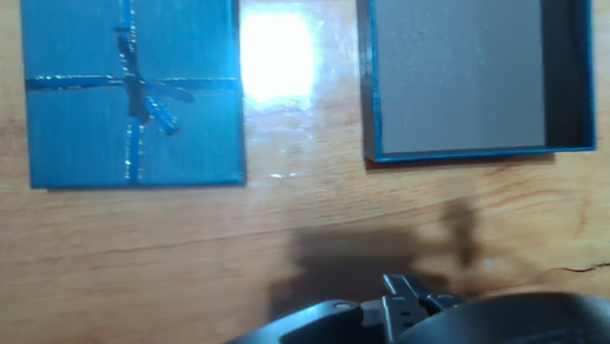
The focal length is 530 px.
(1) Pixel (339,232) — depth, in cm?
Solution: 42.3
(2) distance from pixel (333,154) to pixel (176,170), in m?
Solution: 0.122
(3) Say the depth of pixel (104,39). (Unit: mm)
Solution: 378
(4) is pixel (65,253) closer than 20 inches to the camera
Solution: Yep
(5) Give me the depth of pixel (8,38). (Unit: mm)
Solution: 409
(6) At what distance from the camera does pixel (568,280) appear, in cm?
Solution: 43.0
